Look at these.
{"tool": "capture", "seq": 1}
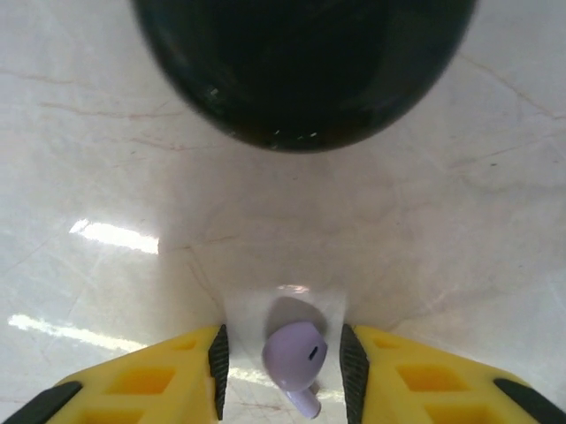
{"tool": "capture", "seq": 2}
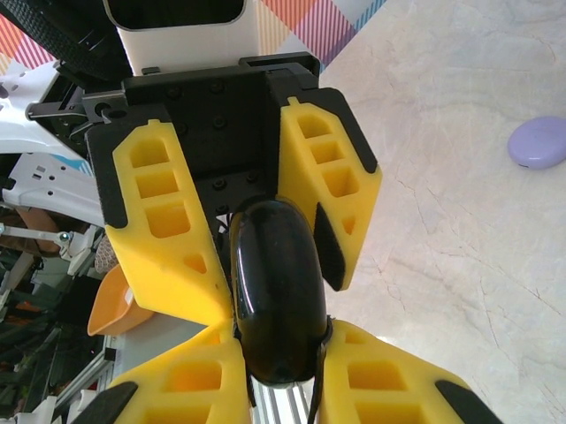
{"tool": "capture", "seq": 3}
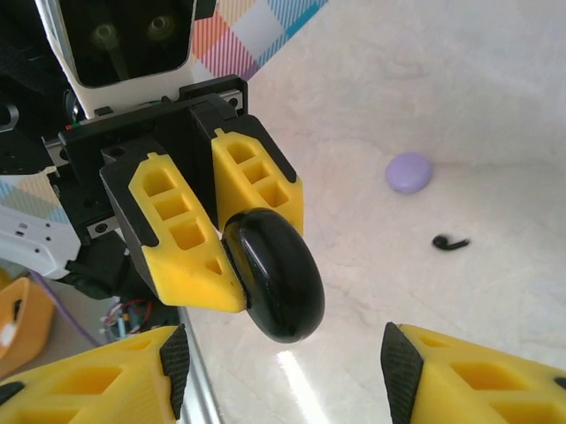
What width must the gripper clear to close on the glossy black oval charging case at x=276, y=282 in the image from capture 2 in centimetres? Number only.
2.0
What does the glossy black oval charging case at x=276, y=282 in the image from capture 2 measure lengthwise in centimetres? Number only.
4.1
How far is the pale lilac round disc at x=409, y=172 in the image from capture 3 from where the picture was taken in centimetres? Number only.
38.7
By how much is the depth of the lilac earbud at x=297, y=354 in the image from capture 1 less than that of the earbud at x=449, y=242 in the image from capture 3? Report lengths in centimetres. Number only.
26.5
